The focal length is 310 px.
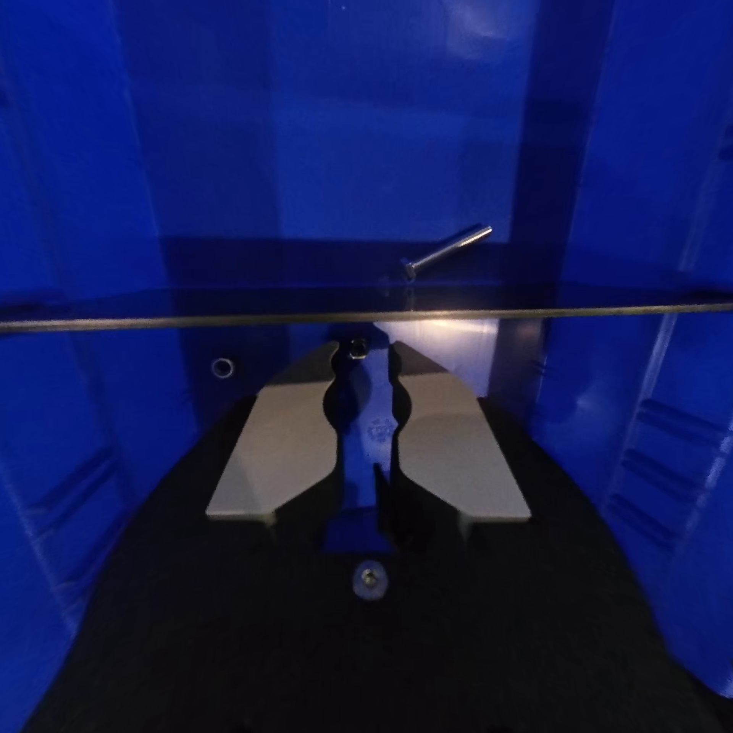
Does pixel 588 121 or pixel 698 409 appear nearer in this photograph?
pixel 698 409

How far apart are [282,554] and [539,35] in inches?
7.75

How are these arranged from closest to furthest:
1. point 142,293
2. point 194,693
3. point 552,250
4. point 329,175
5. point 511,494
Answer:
1. point 194,693
2. point 511,494
3. point 142,293
4. point 329,175
5. point 552,250

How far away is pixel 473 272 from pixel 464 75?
76mm

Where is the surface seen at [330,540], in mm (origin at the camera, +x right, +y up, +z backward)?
(-19, -94, -167)

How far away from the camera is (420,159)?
0.13 metres

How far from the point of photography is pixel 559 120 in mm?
133

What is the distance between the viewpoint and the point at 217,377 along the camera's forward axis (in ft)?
0.47

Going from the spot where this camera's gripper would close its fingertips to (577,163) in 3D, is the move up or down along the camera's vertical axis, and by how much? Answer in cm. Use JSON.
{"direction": "up", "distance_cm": 8.3}

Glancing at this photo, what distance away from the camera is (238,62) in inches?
4.32

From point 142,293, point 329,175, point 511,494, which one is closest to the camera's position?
point 511,494

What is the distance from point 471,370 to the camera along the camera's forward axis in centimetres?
16.6

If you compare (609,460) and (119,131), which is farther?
(609,460)

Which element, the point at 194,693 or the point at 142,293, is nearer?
the point at 194,693

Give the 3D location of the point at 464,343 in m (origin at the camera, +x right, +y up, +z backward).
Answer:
(0.051, 0.012, -0.160)

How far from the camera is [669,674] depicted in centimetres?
4.4

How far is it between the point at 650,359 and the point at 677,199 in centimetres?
5.8

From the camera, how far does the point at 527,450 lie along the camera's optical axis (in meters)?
0.08

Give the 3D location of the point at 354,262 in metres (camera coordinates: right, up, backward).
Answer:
(-0.005, 0.046, -0.137)

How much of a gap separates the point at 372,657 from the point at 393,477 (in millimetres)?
37

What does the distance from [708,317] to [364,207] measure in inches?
5.12

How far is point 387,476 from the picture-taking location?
0.586 ft

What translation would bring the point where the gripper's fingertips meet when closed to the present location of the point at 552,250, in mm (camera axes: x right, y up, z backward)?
(91, 48, -6)

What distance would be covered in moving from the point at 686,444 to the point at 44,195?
212 mm

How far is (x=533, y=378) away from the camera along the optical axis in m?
0.17

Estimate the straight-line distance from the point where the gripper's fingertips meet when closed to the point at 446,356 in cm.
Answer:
4.5

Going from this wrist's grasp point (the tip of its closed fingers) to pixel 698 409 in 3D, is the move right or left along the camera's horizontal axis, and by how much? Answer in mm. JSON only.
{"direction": "right", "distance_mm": 117}
